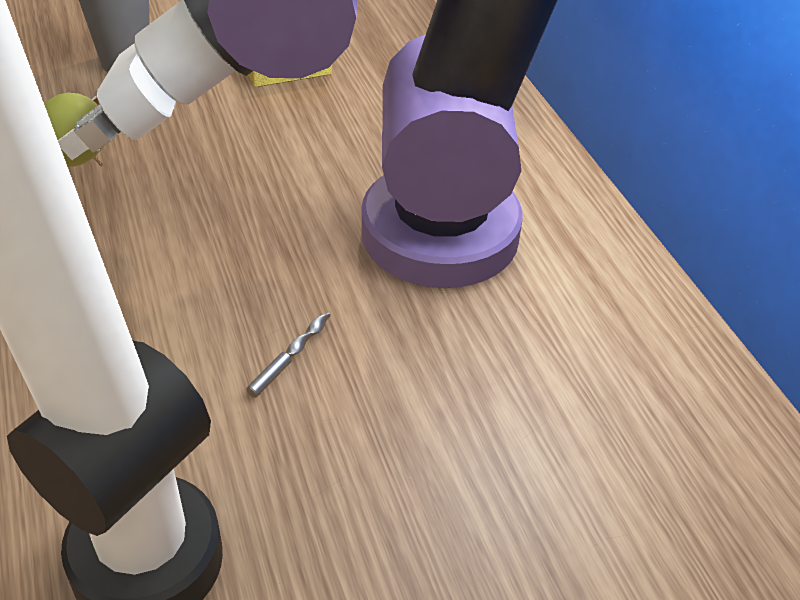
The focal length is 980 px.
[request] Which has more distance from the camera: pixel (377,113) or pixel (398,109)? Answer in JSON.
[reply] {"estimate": "pixel (377,113)"}
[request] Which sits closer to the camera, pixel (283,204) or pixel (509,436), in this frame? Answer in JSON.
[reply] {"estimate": "pixel (509,436)"}
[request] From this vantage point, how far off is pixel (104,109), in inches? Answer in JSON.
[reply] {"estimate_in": 28.3}
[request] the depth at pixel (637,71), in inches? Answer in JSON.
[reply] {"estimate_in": 41.3}
